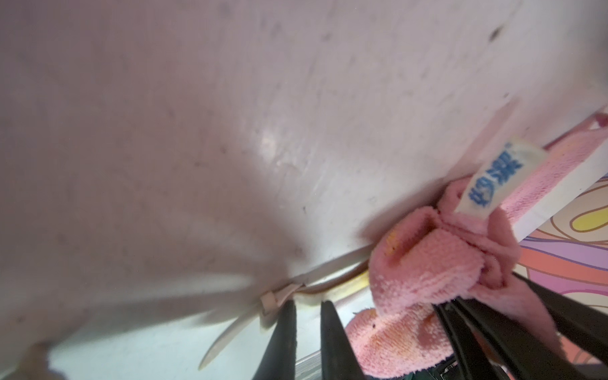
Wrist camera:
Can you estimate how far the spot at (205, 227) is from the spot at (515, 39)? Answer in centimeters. roughly 8.8 cm
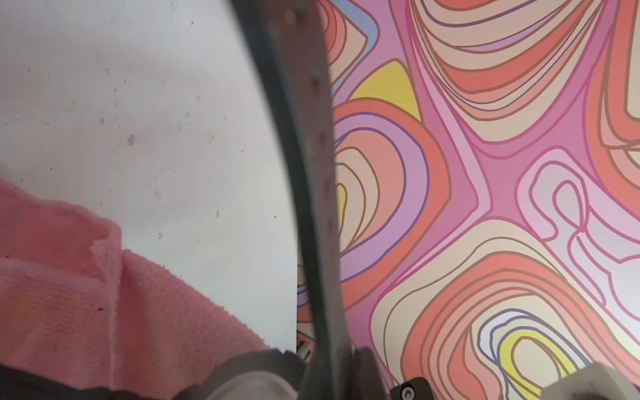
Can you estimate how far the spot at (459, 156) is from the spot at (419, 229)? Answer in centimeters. roughly 12.0 cm
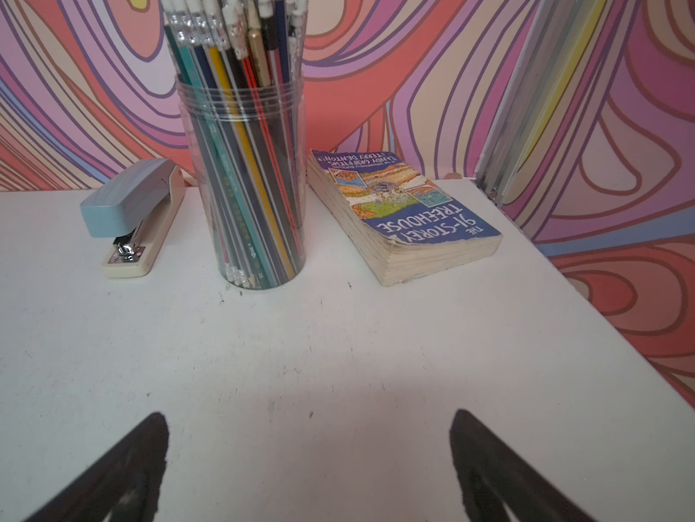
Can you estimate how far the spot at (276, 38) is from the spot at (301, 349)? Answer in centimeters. roughly 18.3 cm
